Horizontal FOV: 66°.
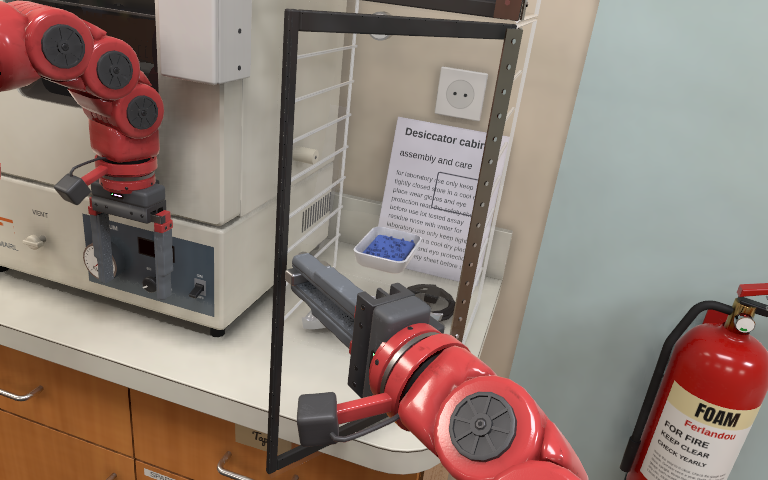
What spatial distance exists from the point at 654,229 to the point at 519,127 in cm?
29.5

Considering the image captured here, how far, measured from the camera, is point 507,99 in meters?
0.65

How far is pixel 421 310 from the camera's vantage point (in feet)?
1.35

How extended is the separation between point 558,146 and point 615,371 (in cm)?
45.8

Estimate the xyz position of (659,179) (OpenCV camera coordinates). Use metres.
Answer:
(0.466, -0.102, 1.002)

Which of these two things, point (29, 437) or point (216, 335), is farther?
point (29, 437)

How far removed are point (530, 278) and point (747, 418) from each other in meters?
0.41

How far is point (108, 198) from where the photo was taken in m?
0.72

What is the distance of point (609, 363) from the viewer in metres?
1.15

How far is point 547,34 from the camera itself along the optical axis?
3.214ft

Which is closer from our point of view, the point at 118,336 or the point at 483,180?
the point at 483,180

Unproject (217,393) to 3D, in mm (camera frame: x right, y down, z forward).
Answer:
(-213, 197, 759)

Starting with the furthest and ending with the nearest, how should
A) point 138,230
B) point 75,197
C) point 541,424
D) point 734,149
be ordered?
point 734,149
point 138,230
point 75,197
point 541,424

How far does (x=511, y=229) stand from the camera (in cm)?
111.9

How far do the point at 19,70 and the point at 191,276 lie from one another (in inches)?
13.74

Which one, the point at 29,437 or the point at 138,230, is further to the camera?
the point at 29,437

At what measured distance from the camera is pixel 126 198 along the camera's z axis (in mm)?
716

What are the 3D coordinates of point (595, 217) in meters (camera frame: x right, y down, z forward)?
(0.378, -0.040, 1.058)

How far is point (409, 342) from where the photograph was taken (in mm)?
392

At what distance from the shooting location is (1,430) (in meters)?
0.99

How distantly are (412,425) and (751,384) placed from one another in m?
0.79

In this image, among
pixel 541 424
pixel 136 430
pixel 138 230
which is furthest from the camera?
pixel 136 430

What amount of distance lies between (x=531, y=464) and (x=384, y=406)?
10.7 centimetres
